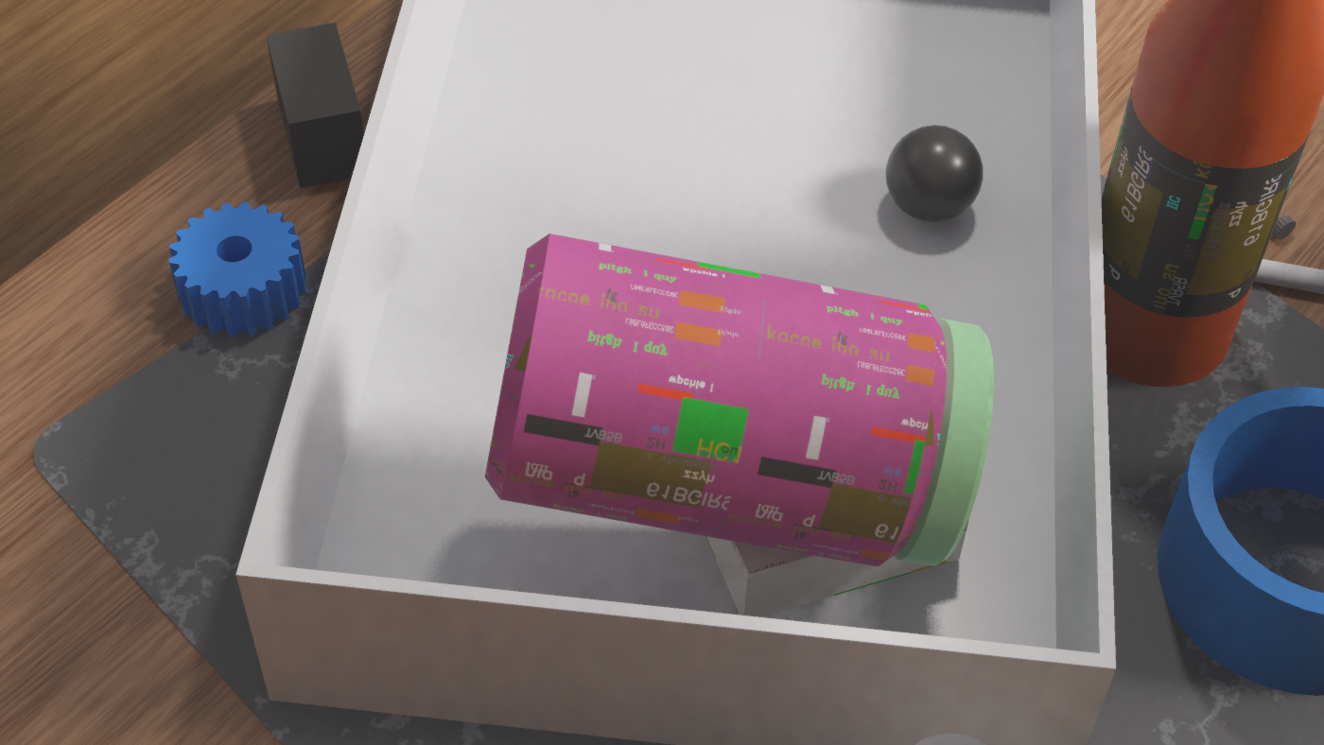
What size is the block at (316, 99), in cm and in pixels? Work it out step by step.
Real size ≈ 6.3 cm
Edges: (299, 28), (337, 179)
Apparent size = √((337 − 299)² + (179 − 28)²) = 156 px
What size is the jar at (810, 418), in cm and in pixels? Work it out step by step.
Real size ≈ 14.5 cm
Edges: (506, 363), (986, 451)
Apparent size = √((986 − 506)² + (451 − 363)²) = 488 px
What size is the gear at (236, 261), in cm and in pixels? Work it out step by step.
Real size ≈ 5.2 cm
Edges: (222, 205), (255, 331)
Apparent size = √((255 − 222)² + (331 − 205)²) = 130 px
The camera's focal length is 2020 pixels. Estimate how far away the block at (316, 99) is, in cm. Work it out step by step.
Depth = focal length × real size ÷ apparent size = 2020 × 6.3 ÷ 156 = 81.6 cm
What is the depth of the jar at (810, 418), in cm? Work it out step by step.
Depth = focal length × real size ÷ apparent size = 2020 × 14.5 ÷ 488 = 60.0 cm
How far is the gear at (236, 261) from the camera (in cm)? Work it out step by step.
Depth = focal length × real size ÷ apparent size = 2020 × 5.2 ÷ 130 = 80.8 cm
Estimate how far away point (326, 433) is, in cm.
68.2
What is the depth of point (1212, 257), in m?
0.690
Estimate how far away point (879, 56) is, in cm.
85.1
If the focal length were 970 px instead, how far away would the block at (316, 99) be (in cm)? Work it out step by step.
Depth = focal length × real size ÷ apparent size = 970 × 6.3 ÷ 156 = 39.2 cm
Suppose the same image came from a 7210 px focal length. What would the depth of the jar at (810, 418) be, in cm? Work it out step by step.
Depth = focal length × real size ÷ apparent size = 7210 × 14.5 ÷ 488 = 214.2 cm
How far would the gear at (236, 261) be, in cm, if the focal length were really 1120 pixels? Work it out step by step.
Depth = focal length × real size ÷ apparent size = 1120 × 5.2 ÷ 130 = 44.8 cm
